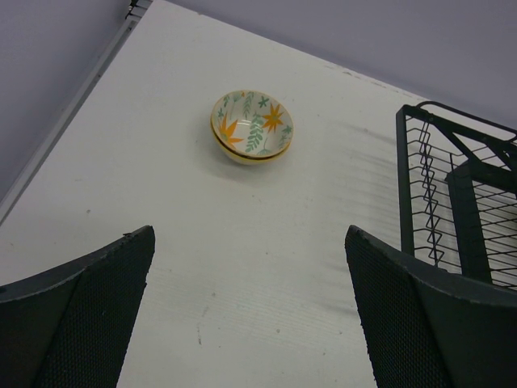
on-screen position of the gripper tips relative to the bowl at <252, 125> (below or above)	below
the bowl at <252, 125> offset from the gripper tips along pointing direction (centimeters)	34.1
